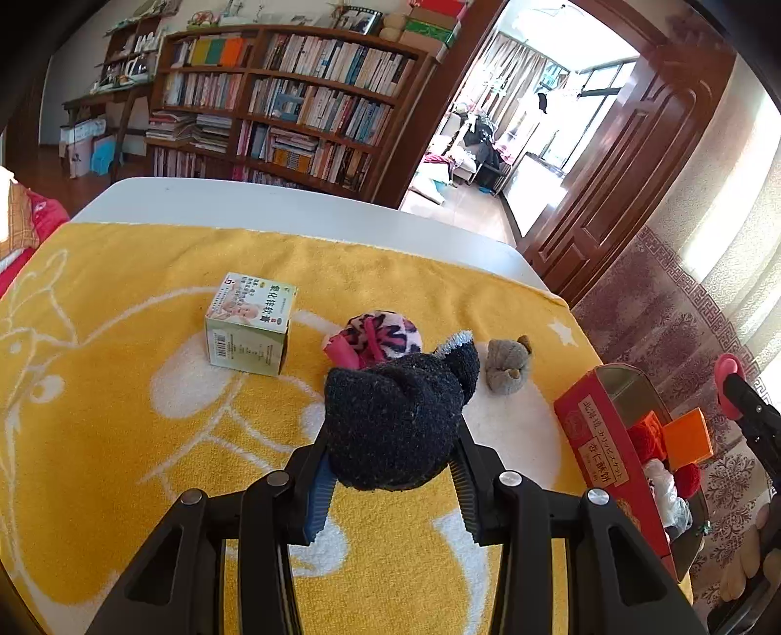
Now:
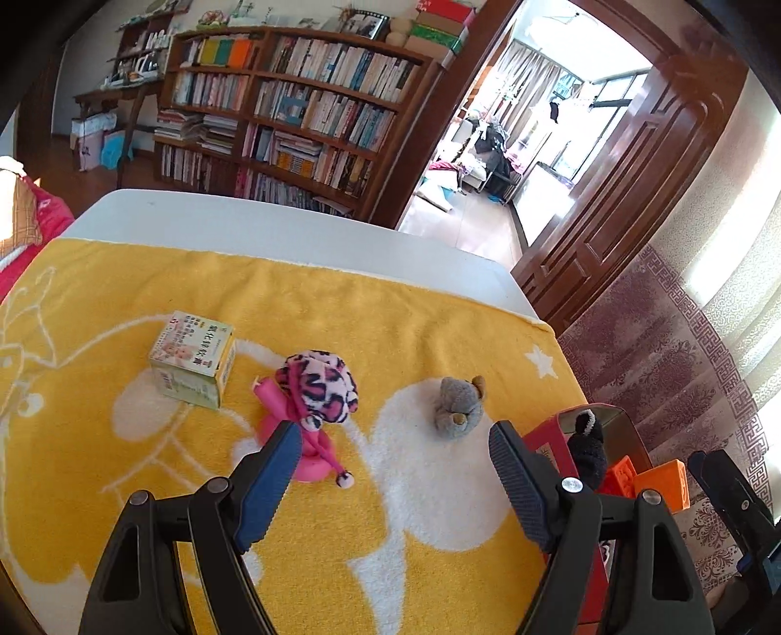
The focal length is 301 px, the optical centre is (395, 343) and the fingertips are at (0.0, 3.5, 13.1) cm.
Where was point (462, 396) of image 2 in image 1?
[514, 353]
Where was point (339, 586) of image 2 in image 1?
[429, 549]
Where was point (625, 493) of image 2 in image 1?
[657, 441]
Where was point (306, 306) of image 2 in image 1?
[349, 278]
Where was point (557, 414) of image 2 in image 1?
[594, 369]
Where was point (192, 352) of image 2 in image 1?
[257, 310]
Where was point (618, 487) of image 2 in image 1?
[651, 436]
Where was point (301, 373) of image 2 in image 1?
[379, 326]
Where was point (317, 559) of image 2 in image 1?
[403, 523]
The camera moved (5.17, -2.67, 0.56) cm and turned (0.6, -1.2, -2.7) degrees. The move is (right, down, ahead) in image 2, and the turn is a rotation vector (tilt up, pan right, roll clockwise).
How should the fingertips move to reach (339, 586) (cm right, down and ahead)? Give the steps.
Same point in image 1: (429, 549)
Lens distortion: too large to triangulate
Depth by eye ≈ 13.8 cm
Right of the camera ≈ -3.4 cm
Down from the camera ≈ 14.9 cm
Offset = (right, down, depth) - fingertips = (-3.4, 14.9, 13.8) - (0.0, 3.5, 13.1) = (-3.4, 11.4, 0.7) cm
Between the fingers? no
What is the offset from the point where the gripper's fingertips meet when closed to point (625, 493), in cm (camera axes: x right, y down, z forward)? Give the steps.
Same point in image 1: (657, 441)
Lens distortion: too large to triangulate
Depth by eye ≈ 20.2 cm
Right of the camera ≈ 22.5 cm
Down from the camera ≈ 14.7 cm
Offset = (right, down, depth) - fingertips = (22.5, 14.7, 20.2) - (0.0, 3.5, 13.1) = (22.5, 11.2, 7.1) cm
Between the fingers? no
